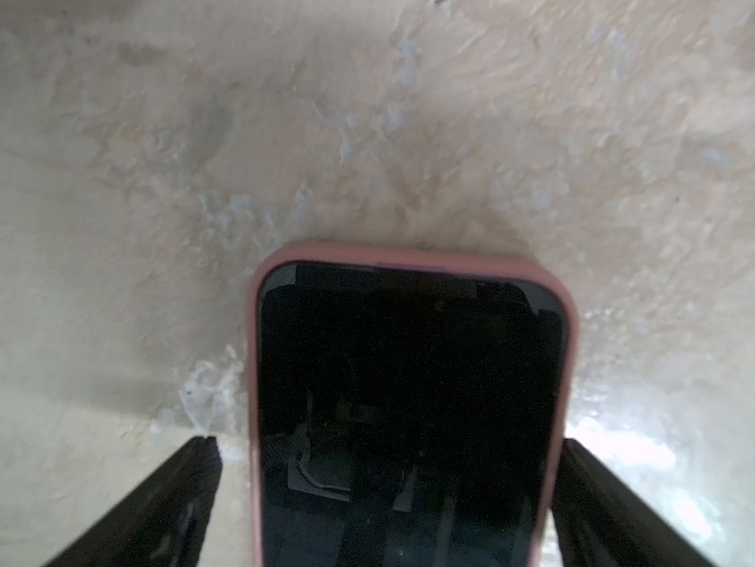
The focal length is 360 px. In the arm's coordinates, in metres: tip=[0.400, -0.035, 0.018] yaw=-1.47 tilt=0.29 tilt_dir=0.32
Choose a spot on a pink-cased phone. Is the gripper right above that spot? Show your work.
Pink-cased phone: pixel (409, 413)
Spot straight below the gripper: (387, 456)
Gap right in the picture ≈ 0.006 m
Gap up in the picture ≈ 0.018 m
Picture right, in the arm's axes = (cos(yaw), sin(yaw)) = (cos(-1.47), sin(-1.47)) = (0.101, -0.995)
Picture up, in the arm's axes = (-sin(yaw), cos(yaw)) = (0.995, 0.101)
Move = gap right × picture right + gap up × picture up = 0.006 × (0.101, -0.995) + 0.018 × (0.995, 0.101) = (0.019, -0.004) m
New position = tip + move = (0.400, -0.035) + (0.019, -0.004) = (0.419, -0.039) m
Length of the move = √(0.019² + (-0.004)²) = 0.019 m
Lined up (within 0.02 m)? 0.019 < 0.02, so yes
